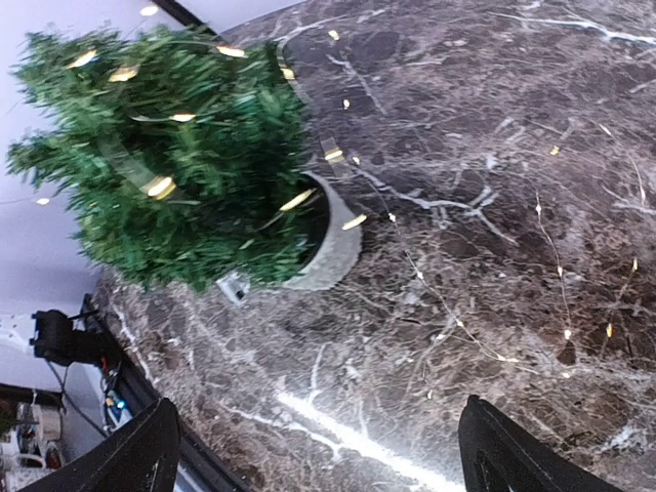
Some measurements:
* **estimated depth of the point at x=153, y=478:** 8 centimetres
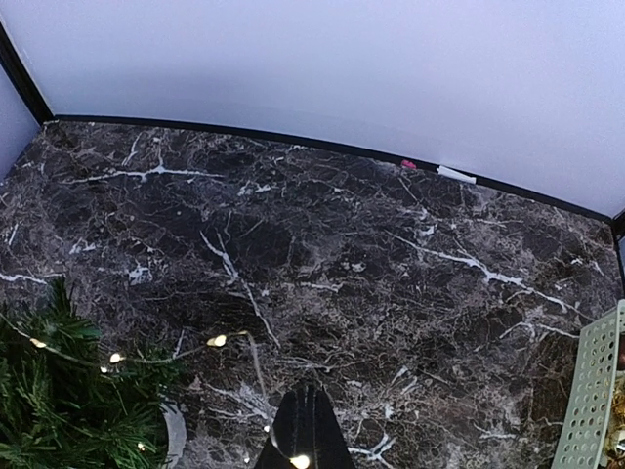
* **estimated depth of the point at x=220, y=217:** 41 centimetres
